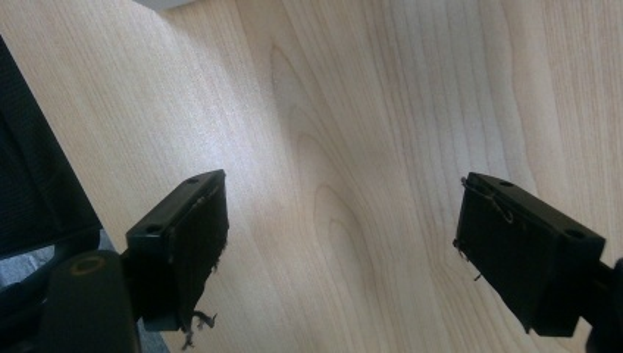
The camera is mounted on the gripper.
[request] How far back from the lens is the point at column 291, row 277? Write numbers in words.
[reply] Nineteen centimetres
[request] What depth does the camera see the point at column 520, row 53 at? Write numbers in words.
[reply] Sixteen centimetres
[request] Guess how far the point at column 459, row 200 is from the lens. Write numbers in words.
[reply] Eighteen centimetres
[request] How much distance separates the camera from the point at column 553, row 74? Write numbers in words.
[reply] Sixteen centimetres
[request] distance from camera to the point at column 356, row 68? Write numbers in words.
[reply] Sixteen centimetres
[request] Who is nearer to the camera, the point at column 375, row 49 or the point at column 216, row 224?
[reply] The point at column 216, row 224
